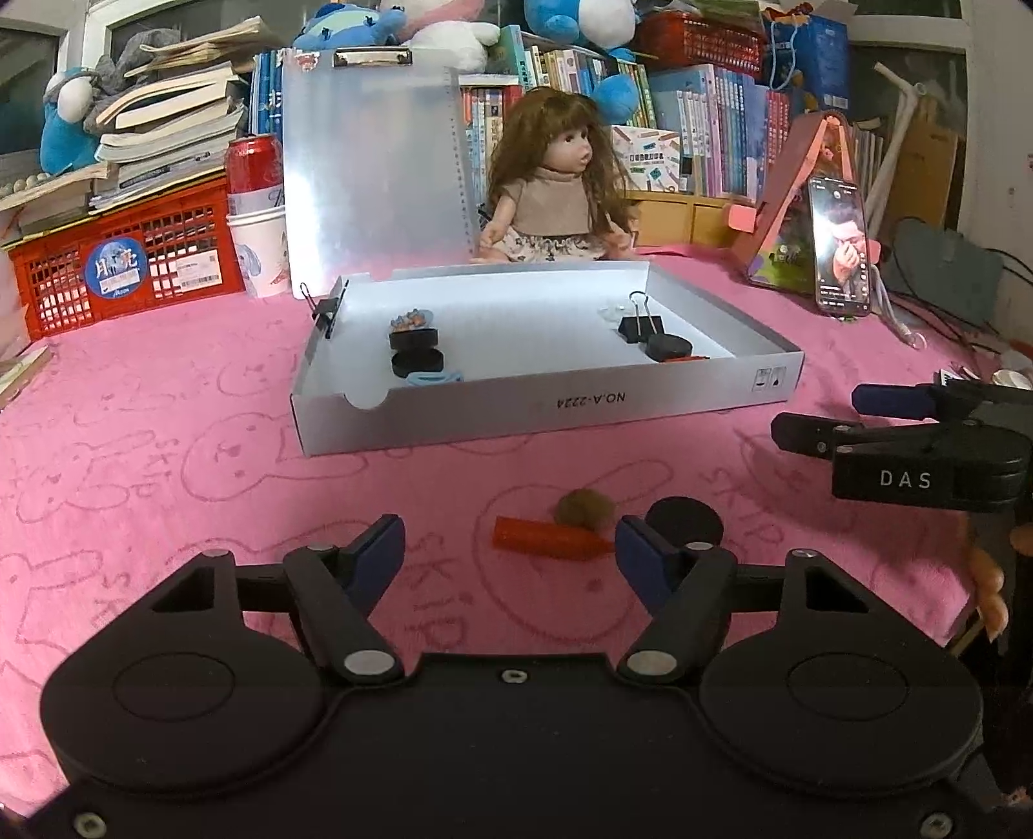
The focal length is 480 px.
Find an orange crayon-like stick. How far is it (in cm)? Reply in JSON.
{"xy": [549, 539], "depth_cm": 17.8}
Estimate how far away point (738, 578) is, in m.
0.09
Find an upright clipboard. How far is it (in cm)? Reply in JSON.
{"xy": [374, 173], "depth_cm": 50.0}
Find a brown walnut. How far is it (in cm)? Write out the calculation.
Location: (584, 509)
Endpoints: (580, 528), (589, 488)
Size in the image = √((589 − 580)² + (528 − 488)²) = 41 px
True size ≈ 1.7 cm
Depth = focal length × true size ÷ size in the image = 480 × 1.7 ÷ 41 = 19.9 cm
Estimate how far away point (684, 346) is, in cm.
33.2
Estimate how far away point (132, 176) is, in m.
0.40
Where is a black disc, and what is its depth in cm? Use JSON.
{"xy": [684, 521], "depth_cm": 18.7}
